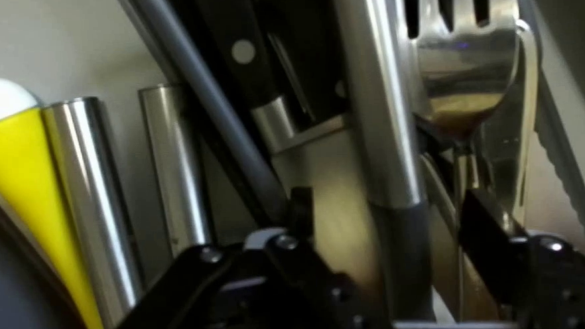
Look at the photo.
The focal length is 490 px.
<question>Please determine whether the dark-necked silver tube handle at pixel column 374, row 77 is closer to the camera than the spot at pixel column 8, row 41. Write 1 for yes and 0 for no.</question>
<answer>1</answer>
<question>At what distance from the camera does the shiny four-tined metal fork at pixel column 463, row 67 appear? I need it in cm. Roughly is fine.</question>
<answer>Roughly 15 cm.</answer>
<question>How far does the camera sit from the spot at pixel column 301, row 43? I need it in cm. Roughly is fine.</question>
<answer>Roughly 17 cm.</answer>
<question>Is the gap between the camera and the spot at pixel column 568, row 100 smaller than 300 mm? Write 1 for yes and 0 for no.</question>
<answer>1</answer>
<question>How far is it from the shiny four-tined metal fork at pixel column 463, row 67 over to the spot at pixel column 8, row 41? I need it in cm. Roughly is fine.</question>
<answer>Roughly 16 cm.</answer>
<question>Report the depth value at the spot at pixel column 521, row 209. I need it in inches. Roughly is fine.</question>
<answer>Roughly 7 in.</answer>
